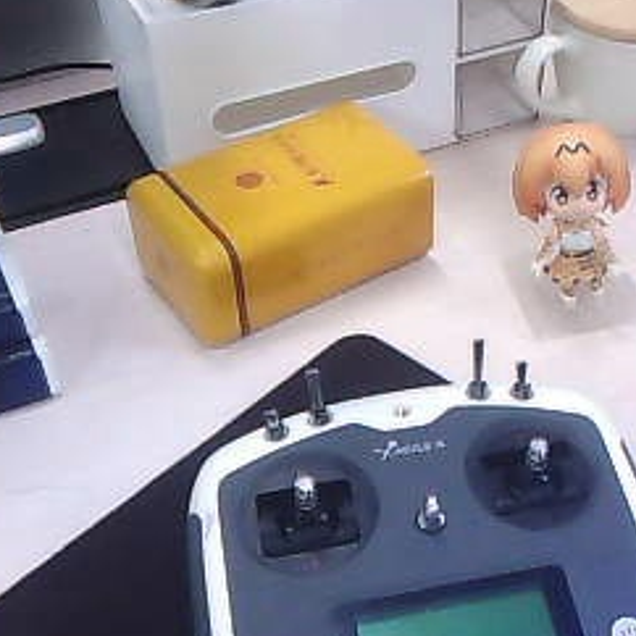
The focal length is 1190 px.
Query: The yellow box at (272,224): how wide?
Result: 9.0 cm
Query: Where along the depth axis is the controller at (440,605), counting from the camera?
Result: 42.3 cm
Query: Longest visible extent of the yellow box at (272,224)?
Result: 15.0 cm
